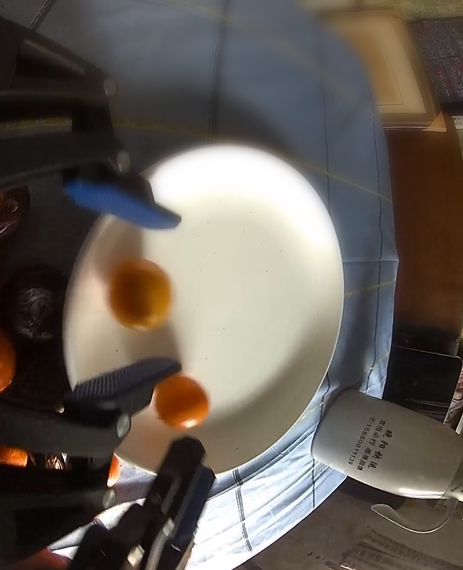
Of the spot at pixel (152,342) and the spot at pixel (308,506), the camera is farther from the spot at pixel (308,506).
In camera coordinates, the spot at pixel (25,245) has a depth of 120 mm.
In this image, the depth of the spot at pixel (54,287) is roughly 120 mm.
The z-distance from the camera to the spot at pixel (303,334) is 270 mm.
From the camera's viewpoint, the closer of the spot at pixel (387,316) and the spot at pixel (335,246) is the spot at pixel (335,246).
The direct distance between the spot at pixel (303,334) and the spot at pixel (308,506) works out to 408 mm.
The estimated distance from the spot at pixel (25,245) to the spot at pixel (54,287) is 36 mm.
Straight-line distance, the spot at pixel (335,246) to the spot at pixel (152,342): 191 mm.
